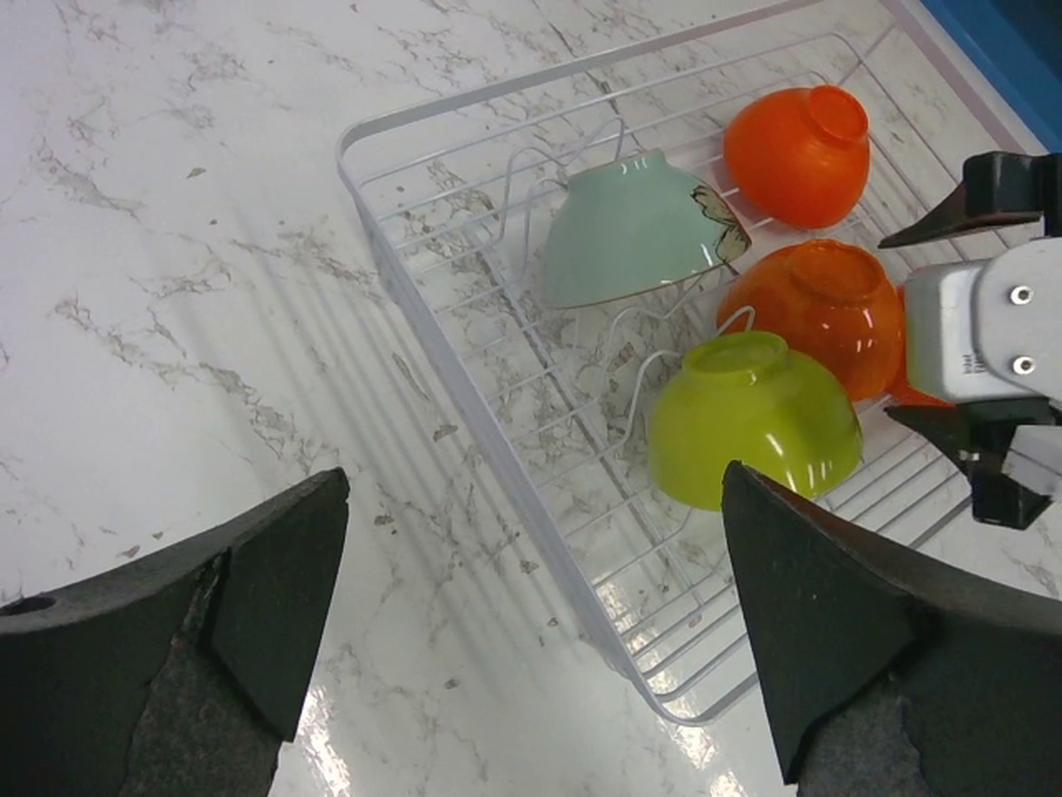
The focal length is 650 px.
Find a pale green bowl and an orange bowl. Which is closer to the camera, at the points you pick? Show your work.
Pale green bowl: pixel (639, 224), depth: about 32.1 cm
Orange bowl: pixel (798, 145), depth: about 44.2 cm
Compare the depths: 32.1 < 44.2
Closer: pale green bowl
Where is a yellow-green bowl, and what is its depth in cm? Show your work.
Position in the image: (754, 402)
Edges: (649, 432), (849, 405)
Size in the image = sqrt((849 - 649)^2 + (432 - 405)^2) = 202 px
Physical size: about 10.0 cm
Depth = focal length * physical size / size in the image = 650 * 10.0 / 202 = 32.2 cm
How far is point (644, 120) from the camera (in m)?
0.51
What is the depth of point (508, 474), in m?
0.38
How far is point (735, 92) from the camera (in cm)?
53.9
